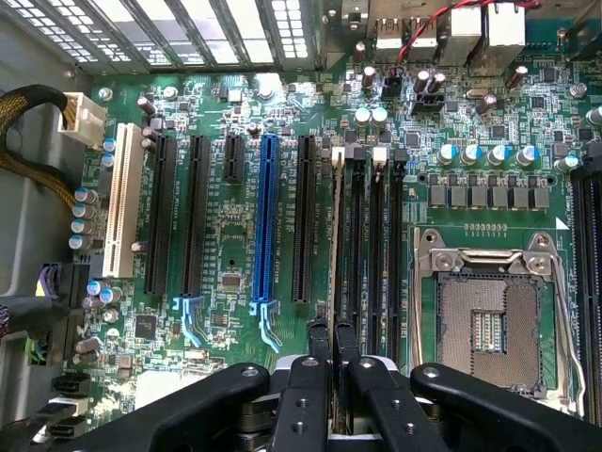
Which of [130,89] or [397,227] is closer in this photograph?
[397,227]

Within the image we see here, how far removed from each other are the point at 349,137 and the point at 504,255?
102 mm

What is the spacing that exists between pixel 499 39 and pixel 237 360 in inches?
8.16

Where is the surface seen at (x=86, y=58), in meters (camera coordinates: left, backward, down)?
(0.124, -0.211, -0.099)

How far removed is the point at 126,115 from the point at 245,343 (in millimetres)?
152

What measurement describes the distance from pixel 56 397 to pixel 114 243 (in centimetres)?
9.1

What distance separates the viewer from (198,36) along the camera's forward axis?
18.8 centimetres

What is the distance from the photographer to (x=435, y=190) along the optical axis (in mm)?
193

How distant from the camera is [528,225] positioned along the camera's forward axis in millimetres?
191

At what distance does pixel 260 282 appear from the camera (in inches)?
7.65

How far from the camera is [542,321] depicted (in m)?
0.18

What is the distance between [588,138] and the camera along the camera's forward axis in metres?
0.19

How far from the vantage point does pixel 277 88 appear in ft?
0.70

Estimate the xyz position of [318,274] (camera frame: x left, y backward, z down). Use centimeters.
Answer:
(-1.0, -19.9, 2.4)

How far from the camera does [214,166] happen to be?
213mm

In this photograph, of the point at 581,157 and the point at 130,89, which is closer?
the point at 581,157

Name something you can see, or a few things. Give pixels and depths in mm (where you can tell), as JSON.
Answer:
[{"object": "ram", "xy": [336, 245]}, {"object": "open processor socket", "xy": [486, 315], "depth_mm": 187}]
